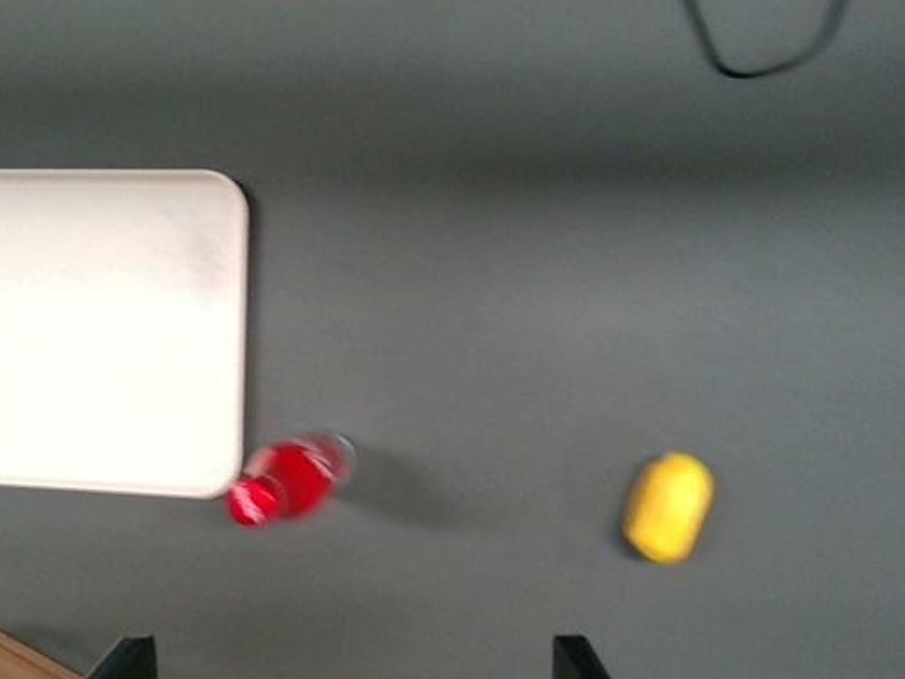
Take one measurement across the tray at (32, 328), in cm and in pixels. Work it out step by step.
True size ~ 26.4 cm
Opposite edges: (33, 485), (36, 171)
Apparent size = sqrt((36 - 33)**2 + (485 - 171)**2) = 314 px
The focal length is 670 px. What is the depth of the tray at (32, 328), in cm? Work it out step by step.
Depth = focal length * true size / apparent size = 670 * 26.4 / 314 = 56.3 cm
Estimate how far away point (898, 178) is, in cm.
49.5
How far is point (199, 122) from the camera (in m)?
0.54
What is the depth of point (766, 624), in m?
0.52
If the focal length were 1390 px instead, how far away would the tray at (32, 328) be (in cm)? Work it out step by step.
Depth = focal length * true size / apparent size = 1390 * 26.4 / 314 = 116.9 cm
